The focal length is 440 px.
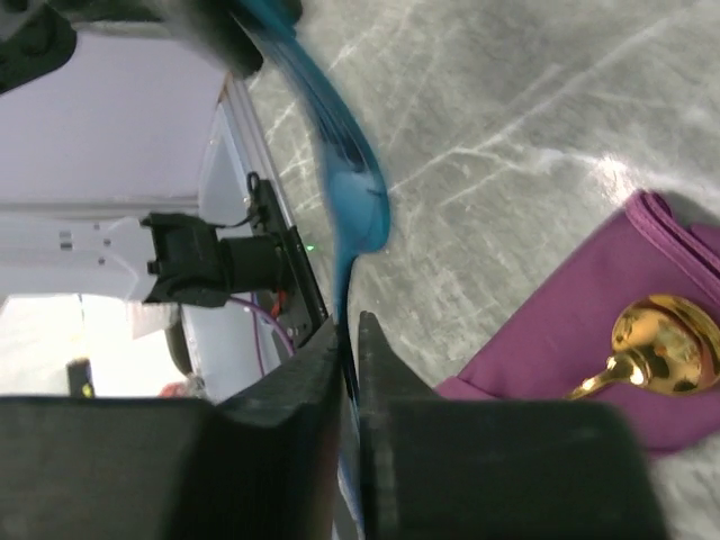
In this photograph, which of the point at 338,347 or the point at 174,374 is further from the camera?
the point at 174,374

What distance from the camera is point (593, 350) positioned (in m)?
0.209

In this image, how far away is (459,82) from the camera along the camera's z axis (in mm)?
277

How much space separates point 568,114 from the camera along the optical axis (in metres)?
0.221

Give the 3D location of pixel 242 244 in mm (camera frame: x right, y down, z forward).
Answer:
(-132, -24, 465)

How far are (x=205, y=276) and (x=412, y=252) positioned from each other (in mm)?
209

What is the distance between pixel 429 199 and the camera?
0.308 metres

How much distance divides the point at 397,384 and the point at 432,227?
0.230 m

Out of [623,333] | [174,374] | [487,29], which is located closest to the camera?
[623,333]

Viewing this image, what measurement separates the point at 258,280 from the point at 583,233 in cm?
33.5

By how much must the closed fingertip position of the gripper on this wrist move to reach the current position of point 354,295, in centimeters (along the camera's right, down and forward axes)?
(-0.7, 0.6, 24.7)

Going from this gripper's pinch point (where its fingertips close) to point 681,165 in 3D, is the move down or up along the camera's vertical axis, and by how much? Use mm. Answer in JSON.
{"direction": "up", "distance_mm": 61}

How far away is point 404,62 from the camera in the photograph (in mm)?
317

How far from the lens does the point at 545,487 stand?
3.0 centimetres

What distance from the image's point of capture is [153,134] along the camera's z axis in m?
0.649

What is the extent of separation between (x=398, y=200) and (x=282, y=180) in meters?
0.209

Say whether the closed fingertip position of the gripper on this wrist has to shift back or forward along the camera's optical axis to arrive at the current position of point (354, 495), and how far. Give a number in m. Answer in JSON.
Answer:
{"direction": "back", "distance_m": 0.087}

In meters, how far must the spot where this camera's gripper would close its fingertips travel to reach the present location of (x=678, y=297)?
0.124

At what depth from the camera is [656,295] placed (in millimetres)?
173

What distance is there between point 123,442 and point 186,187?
0.808m

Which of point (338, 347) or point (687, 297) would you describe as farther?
point (687, 297)

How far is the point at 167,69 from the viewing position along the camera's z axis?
0.570m

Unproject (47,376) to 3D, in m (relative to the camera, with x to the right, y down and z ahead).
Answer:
(-1.625, 0.551, 2.218)

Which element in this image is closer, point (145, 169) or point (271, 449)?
point (271, 449)

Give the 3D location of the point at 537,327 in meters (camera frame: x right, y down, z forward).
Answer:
(0.088, 0.032, 0.231)

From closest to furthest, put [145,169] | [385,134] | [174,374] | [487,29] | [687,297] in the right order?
[687,297]
[487,29]
[385,134]
[145,169]
[174,374]

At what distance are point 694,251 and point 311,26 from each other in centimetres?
38.6
